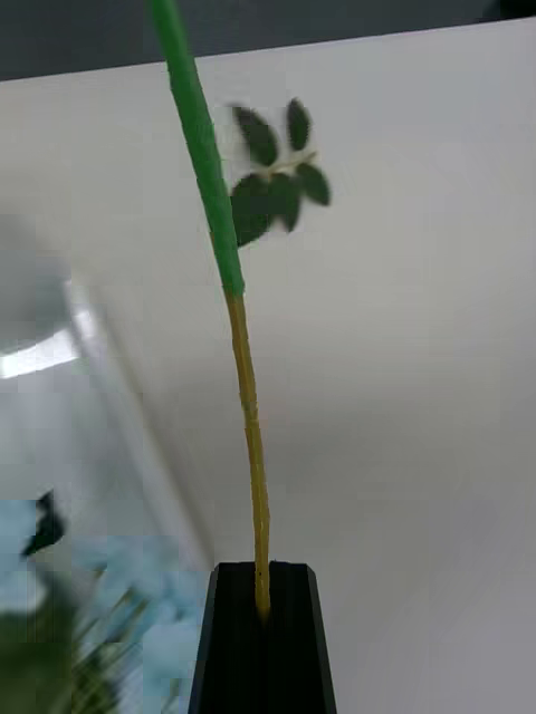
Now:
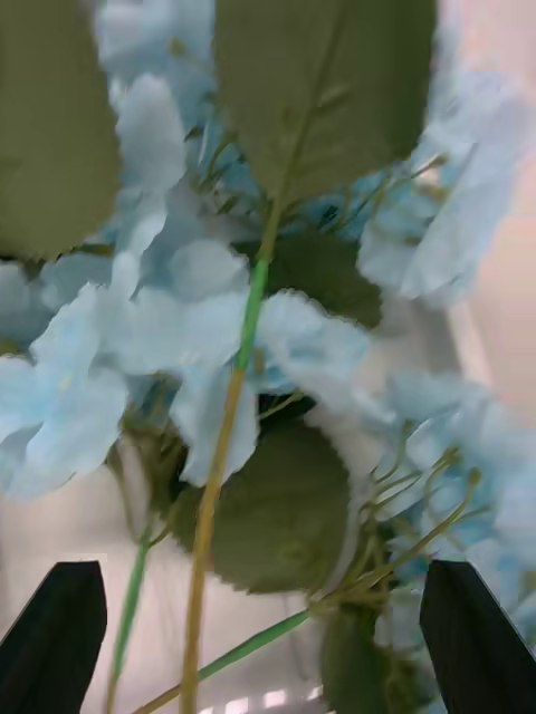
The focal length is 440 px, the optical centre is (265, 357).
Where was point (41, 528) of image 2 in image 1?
out of view
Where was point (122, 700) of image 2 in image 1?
out of view
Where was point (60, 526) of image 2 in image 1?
out of view
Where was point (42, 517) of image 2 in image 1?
out of view
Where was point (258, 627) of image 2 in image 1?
out of view
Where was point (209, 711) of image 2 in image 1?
out of view
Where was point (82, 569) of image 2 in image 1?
on the gripper
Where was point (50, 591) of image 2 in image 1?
on the gripper
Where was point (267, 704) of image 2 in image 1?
out of view
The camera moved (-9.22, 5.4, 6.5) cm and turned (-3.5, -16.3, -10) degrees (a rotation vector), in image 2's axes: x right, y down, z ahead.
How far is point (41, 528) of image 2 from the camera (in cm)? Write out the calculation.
Same point in image 1: out of view, so can't triangulate
Depth ≈ 22.1 cm
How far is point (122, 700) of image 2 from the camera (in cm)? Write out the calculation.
Same point in image 1: out of view, so can't triangulate
Depth ≈ 21.1 cm
